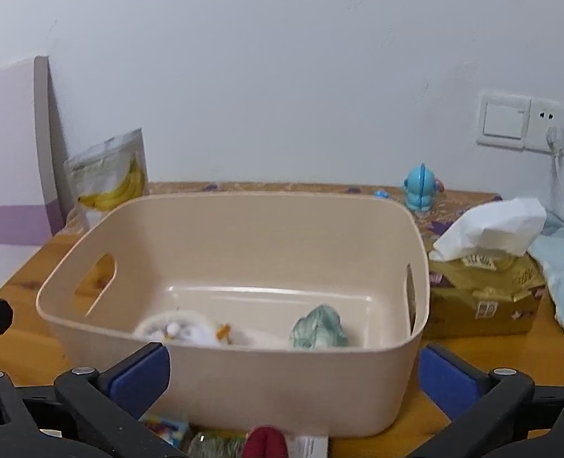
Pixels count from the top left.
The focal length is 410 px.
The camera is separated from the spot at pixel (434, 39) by 55.2 cm.
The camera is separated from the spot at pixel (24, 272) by 53.1 cm.
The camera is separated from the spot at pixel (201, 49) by 62.9 cm.
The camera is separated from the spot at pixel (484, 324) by 35.4 cm.
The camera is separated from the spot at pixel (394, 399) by 26.0 cm.
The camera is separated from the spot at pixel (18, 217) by 74.5 cm.
